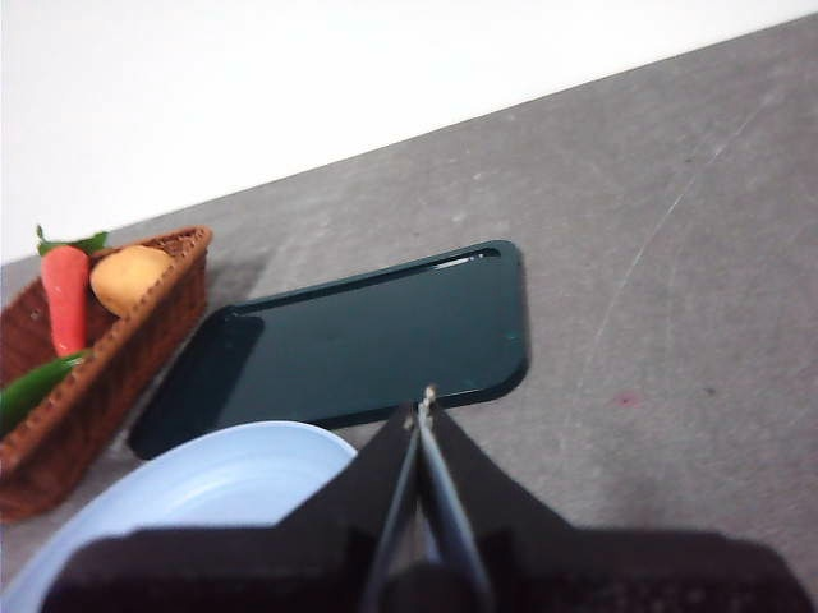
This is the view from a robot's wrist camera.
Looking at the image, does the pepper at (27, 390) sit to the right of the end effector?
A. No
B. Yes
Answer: A.
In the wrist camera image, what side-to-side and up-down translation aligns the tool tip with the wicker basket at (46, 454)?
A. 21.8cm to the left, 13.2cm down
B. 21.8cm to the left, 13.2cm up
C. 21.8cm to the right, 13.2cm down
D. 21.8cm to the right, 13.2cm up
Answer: A.
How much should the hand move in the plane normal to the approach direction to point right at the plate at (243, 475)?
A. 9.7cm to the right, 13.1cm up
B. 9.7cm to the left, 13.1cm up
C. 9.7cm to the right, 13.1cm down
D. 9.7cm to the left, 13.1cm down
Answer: D.
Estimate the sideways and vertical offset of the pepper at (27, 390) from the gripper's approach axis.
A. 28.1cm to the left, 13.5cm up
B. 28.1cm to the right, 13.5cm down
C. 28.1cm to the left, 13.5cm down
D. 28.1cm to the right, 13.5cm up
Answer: C.
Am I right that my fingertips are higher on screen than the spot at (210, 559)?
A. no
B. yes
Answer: B.
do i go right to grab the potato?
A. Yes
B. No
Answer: B.
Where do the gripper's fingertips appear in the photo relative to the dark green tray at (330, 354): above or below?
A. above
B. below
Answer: B.
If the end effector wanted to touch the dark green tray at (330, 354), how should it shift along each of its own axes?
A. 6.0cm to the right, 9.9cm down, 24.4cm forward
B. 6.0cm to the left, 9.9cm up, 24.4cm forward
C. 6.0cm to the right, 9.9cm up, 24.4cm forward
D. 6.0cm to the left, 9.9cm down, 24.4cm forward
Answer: D.
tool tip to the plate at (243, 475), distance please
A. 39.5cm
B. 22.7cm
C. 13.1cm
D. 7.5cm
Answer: B.
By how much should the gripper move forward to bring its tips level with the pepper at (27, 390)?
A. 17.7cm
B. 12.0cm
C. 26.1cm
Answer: C.
